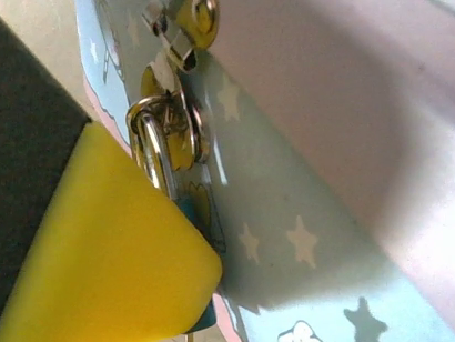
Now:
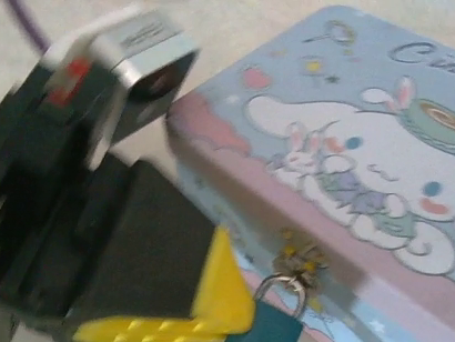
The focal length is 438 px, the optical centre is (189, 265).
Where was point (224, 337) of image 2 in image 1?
moved
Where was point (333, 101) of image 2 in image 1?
out of view
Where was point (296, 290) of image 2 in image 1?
moved
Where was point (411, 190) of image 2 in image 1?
out of view
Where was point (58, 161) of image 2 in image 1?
moved
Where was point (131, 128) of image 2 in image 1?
out of view
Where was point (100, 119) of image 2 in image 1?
moved
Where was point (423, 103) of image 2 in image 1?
out of view
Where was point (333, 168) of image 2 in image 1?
out of view
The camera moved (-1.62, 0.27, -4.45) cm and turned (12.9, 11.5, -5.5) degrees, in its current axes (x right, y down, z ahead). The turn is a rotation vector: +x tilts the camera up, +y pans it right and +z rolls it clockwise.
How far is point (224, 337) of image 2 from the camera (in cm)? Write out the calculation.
Same point in image 1: it moved, so can't triangulate
Depth ≈ 16.1 cm
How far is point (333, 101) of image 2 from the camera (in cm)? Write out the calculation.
Same point in image 1: out of view, so can't triangulate
Depth ≈ 18.8 cm
